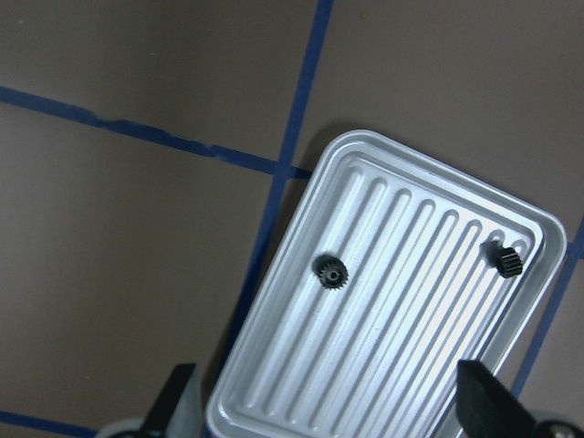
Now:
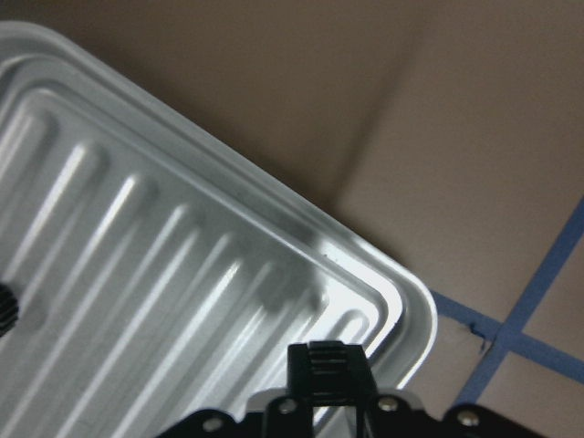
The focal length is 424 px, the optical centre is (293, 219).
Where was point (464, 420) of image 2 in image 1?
on the gripper
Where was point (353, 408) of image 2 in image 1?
on the gripper
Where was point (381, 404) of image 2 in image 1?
on the gripper
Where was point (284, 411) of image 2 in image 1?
on the gripper
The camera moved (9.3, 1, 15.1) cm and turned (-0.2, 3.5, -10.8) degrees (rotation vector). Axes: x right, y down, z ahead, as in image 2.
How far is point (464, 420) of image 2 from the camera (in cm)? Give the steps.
Match in image 1: it moves with the camera, so can't triangulate
Depth: about 10.4 cm
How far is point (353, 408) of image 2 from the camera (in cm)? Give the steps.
Match in image 1: it moves with the camera, so can't triangulate
Depth: about 12.2 cm
